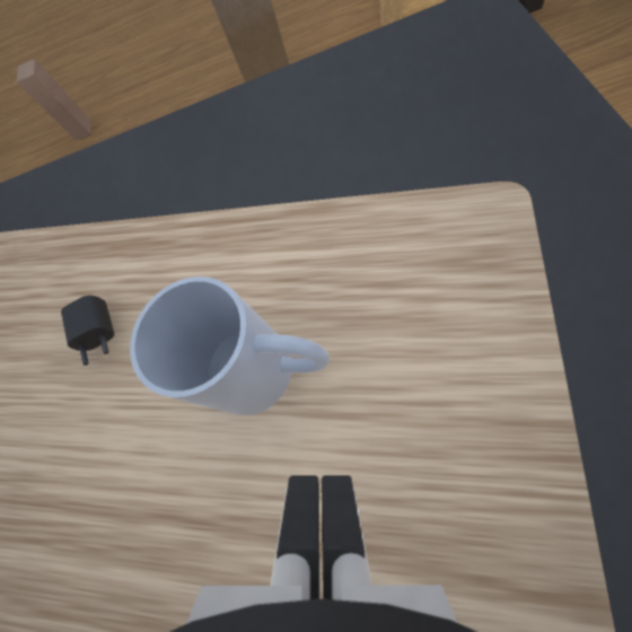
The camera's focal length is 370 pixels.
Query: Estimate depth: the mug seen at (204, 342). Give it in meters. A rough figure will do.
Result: 0.27 meters
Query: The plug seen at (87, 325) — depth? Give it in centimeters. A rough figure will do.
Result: 29 centimeters
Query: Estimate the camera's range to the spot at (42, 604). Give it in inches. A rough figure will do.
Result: 10 inches
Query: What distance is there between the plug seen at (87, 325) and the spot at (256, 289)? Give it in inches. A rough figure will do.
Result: 5 inches
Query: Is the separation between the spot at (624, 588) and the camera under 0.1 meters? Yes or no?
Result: no
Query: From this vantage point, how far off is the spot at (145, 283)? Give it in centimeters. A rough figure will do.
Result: 33 centimeters
